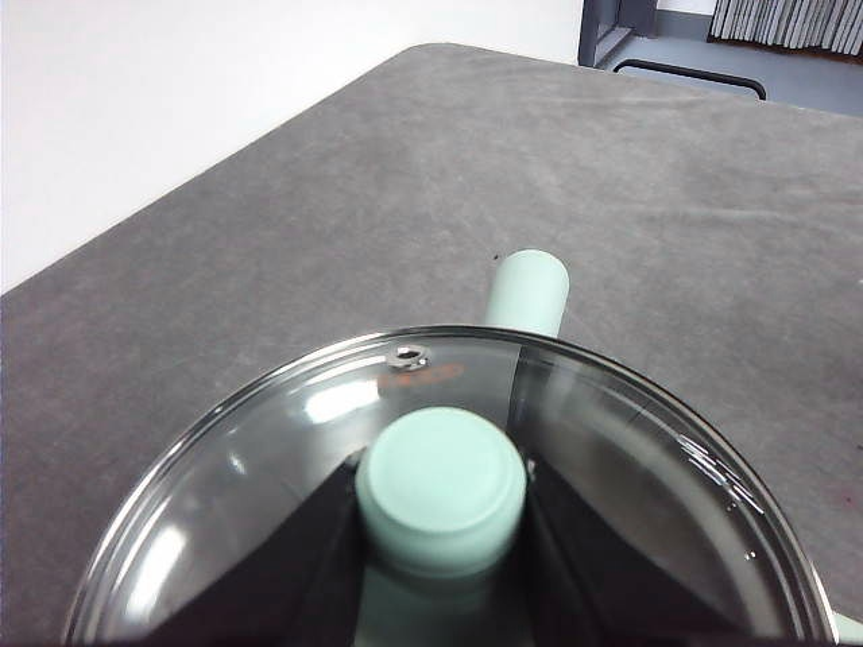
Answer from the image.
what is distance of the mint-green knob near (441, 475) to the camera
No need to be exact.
In camera coordinates, the mint-green knob near (441, 475) has a depth of 11 centimetres.
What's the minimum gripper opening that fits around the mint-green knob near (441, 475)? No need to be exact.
To fit around the mint-green knob near (441, 475), the fingers should spread 3 centimetres.
